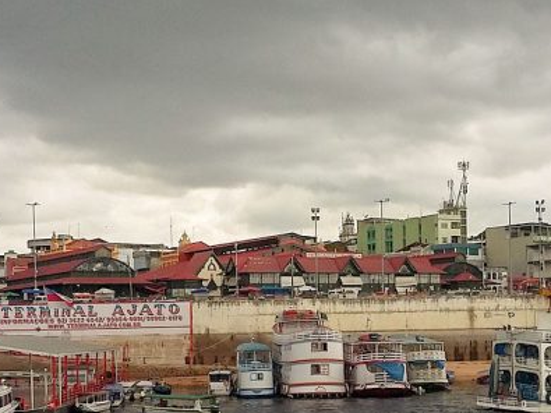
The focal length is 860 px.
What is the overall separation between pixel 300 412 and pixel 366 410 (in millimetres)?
5144

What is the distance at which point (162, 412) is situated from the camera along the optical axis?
64.4m

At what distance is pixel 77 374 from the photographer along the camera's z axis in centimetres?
7158

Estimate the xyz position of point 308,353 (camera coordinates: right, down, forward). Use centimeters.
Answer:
(300, 1312, 7531)

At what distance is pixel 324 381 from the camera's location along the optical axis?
7489 cm

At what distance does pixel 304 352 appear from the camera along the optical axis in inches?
2968

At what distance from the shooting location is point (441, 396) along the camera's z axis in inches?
2929

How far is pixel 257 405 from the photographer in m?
70.8

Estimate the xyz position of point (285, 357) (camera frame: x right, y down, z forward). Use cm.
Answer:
(91, 1377, 7694)

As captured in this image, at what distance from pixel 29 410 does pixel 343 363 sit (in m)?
28.5

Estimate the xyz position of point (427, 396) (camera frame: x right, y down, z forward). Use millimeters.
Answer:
(13508, 16933, 74524)

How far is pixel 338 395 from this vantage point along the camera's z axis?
247 ft

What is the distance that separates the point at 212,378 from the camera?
77.5 meters

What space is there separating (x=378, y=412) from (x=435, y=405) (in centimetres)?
632

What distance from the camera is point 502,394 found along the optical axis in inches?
2638
